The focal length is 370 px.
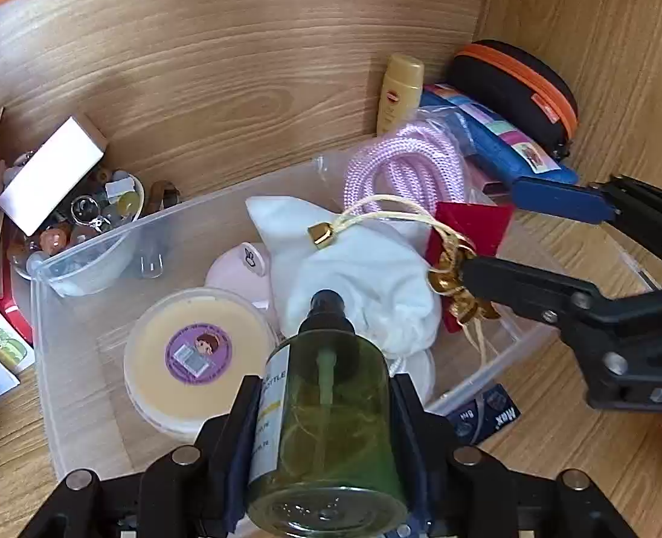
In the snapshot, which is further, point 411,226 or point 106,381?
point 106,381

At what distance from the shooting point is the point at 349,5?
0.926 ft

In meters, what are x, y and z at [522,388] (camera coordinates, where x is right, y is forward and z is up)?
(0.128, 0.214, -0.077)

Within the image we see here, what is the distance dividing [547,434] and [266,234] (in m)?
0.210

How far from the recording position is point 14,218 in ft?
0.537

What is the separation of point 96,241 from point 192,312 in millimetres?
76

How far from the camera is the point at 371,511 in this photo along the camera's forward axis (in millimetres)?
73

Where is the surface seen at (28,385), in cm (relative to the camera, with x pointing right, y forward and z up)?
(-20.5, 17.9, -7.5)

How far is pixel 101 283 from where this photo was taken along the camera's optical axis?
8.16 inches

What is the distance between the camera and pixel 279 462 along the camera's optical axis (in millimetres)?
75

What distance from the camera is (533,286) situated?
118mm

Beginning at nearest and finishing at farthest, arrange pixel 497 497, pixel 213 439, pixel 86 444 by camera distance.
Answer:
pixel 497 497 → pixel 213 439 → pixel 86 444

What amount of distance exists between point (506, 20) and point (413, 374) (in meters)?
0.416

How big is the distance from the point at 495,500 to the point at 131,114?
31.2cm

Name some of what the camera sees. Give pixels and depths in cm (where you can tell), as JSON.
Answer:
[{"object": "clear plastic bin", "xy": [86, 384]}, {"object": "round cream tub", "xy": [198, 357], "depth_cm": 14.3}, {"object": "white cloth bag", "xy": [364, 276], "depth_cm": 15.3}, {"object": "green spray bottle", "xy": [329, 402], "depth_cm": 8.8}]

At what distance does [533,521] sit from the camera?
2.27 inches

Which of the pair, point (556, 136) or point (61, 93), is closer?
point (61, 93)

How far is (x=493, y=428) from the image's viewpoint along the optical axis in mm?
188
